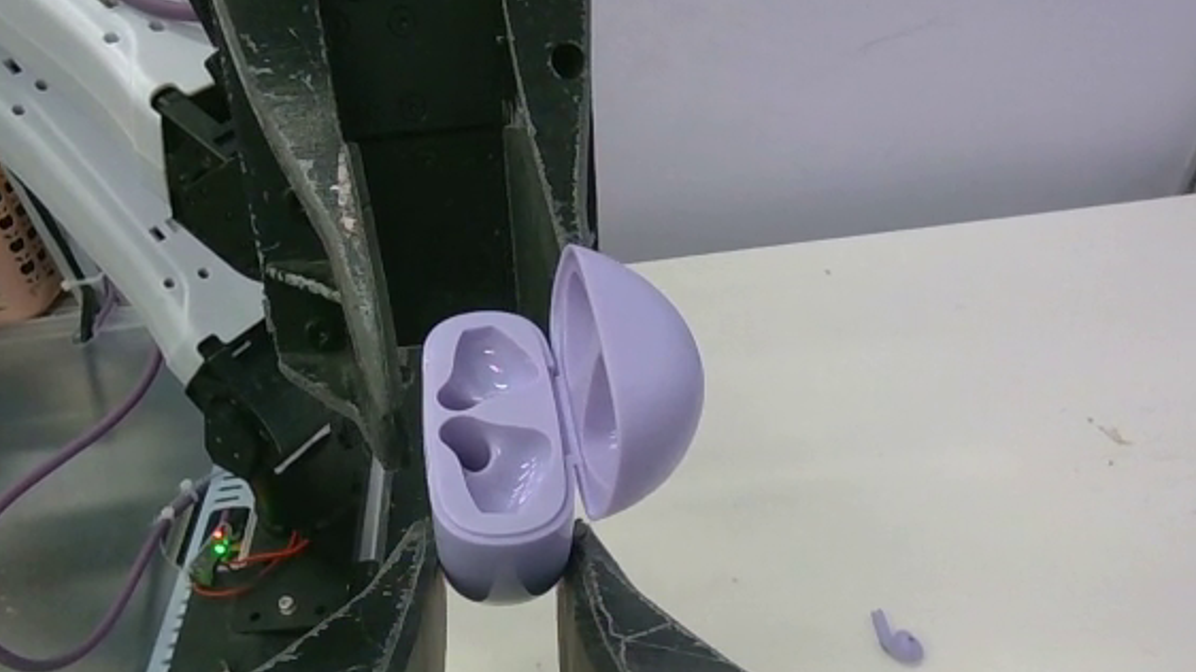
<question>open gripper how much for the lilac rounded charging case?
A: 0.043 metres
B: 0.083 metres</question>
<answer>A</answer>
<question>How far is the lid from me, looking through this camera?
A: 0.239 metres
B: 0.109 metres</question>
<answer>B</answer>
